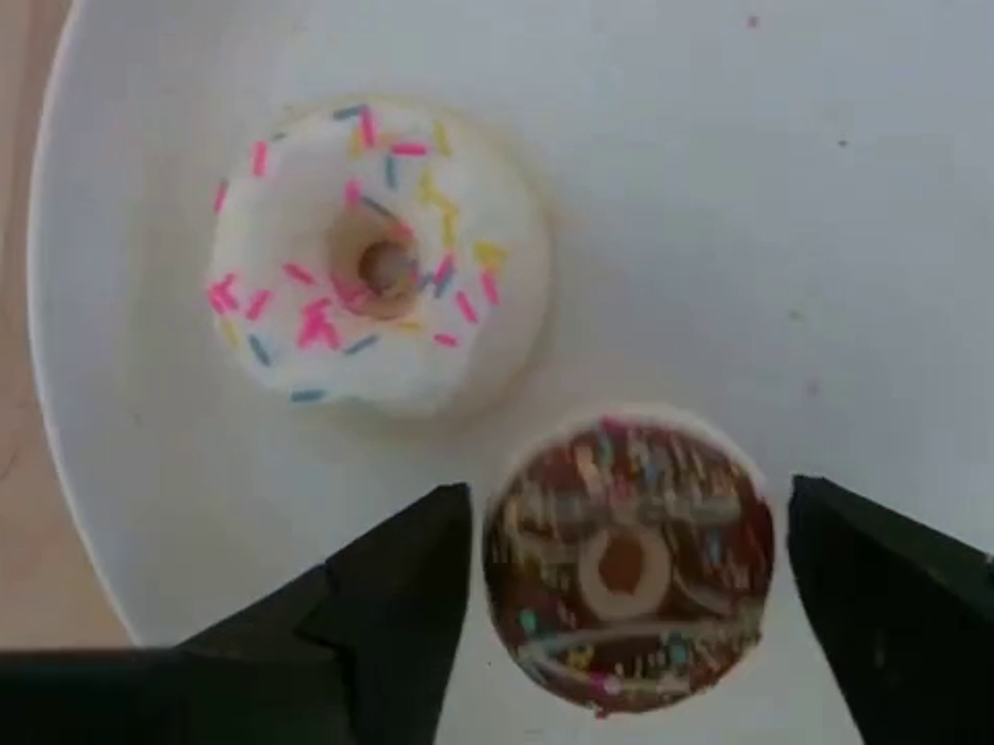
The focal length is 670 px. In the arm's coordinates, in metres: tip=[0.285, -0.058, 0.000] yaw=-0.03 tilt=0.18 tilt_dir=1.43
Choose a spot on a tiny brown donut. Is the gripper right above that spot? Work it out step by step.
Tiny brown donut: at (624, 563)
Going straight down, the gripper lands at: (624, 495)
Error right in the image ≈ -0.002 m
Error up in the image ≈ -0.003 m
Image right, in the arm's axes = (cos(yaw), sin(yaw)) = (cos(-0.03), sin(-0.03)) = (1.000, -0.030)
Image up, in the arm's axes = (-sin(yaw), cos(yaw)) = (0.030, 1.000)
Move = error right × image right + error up × image up = -0.002 × (1.000, -0.030) + (-0.003) × (0.030, 1.000) = (-0.002, -0.003) m
Target = tip + move = (0.285, -0.058) + (-0.002, -0.003) = (0.283, -0.061) m
Distance to move = √((-0.002)² + (-0.003)²) = 0.004 m
Lined up (within 0.02 m)? 0.004 < 0.02, so yes
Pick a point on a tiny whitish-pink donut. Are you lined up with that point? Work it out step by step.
Tiny whitish-pink donut: at (375, 257)
Going straight down, the gripper lands at: (624, 495)
Error right in the image ≈ -0.036 m
Error up in the image ≈ 0.039 m
Image right, in the arm's axes = (cos(yaw), sin(yaw)) = (cos(-0.03), sin(-0.03)) = (1.000, -0.030)
Image up, in the arm's axes = (-sin(yaw), cos(yaw)) = (0.030, 1.000)
Move = error right × image right + error up × image up = -0.036 × (1.000, -0.030) + 0.039 × (0.030, 1.000) = (-0.035, 0.040) m
Target = tip + move = (0.285, -0.058) + (-0.035, 0.040) = (0.250, -0.018) m
Distance to move = √((-0.035)² + 0.040²) = 0.053 m
Lined up (within 0.02 m)? 0.053 ≥ 0.02, so no
